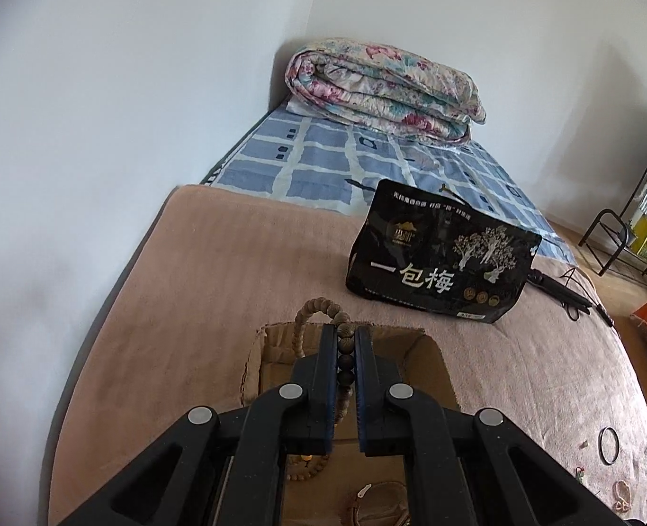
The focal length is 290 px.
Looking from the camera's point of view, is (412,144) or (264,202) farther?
(412,144)

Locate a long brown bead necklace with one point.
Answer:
[301, 334]

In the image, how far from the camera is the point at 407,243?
0.324 meters

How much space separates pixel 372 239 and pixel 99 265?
323 mm

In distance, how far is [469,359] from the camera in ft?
1.060

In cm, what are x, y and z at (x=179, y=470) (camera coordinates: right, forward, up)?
(-3.3, 4.7, -4.5)

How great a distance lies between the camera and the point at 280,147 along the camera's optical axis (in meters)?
0.708

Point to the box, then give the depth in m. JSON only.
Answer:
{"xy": [430, 345], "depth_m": 0.257}

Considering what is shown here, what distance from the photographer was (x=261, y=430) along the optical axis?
0.197ft

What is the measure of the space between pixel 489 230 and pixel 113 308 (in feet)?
1.472

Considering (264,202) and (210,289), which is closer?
(210,289)

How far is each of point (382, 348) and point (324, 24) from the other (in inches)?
56.78

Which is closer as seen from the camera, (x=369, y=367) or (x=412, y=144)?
(x=369, y=367)

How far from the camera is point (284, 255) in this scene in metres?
0.394

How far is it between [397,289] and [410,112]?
0.834m

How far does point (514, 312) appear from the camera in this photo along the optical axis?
15.80 inches

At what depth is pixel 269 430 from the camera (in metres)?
0.061

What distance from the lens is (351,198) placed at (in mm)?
556

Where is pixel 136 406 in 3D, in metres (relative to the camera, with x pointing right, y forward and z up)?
(-0.177, 0.208, -0.133)

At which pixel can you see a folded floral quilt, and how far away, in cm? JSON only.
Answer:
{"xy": [381, 88], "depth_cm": 86.1}
